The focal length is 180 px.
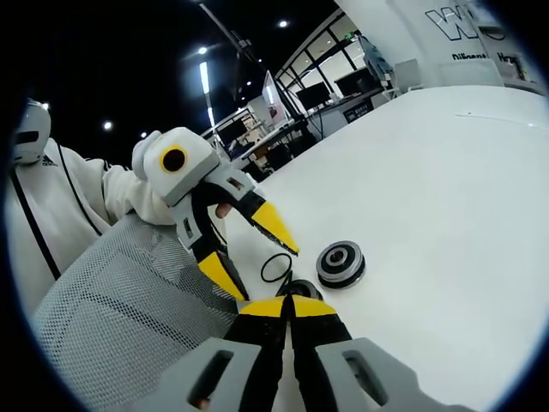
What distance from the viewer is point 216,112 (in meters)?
4.10

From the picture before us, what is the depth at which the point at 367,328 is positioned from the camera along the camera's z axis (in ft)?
0.32

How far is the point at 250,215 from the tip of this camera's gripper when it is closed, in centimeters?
6.8

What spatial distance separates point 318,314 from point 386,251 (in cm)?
9.8

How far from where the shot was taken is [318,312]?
0.269 feet

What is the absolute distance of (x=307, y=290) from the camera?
0.13 m

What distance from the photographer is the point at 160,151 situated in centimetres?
13.5

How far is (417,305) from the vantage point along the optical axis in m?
0.09

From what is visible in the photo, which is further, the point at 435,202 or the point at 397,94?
the point at 397,94

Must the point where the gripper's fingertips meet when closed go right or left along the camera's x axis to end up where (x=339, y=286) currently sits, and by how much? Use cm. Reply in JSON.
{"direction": "right", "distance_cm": 4.2}

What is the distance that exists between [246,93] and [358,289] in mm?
5157

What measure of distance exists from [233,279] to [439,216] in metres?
0.19

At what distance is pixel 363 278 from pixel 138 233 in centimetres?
31.3

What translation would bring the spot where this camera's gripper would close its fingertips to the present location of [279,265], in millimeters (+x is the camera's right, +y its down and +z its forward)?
(-8, 3, 85)

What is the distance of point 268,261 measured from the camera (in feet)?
0.75

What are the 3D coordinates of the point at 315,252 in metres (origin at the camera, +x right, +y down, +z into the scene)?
(0.036, 0.046, 0.194)

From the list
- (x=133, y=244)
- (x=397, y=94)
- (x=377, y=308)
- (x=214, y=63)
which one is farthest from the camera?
(x=214, y=63)

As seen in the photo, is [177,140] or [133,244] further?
[133,244]

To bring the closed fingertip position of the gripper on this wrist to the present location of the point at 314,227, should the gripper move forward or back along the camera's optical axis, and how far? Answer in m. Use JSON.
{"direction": "forward", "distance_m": 0.108}

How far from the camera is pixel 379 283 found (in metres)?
0.12

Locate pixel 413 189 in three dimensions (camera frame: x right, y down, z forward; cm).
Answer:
(15.6, -2.6, 17.5)

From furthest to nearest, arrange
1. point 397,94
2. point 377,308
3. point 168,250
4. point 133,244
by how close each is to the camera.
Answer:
point 397,94
point 168,250
point 133,244
point 377,308

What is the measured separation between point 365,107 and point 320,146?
6.041 feet

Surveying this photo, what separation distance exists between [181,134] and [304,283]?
0.573 feet

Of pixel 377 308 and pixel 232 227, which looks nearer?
pixel 377 308

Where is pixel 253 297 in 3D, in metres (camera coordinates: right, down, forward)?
(-0.033, 0.097, 0.188)

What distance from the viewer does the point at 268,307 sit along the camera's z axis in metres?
0.08
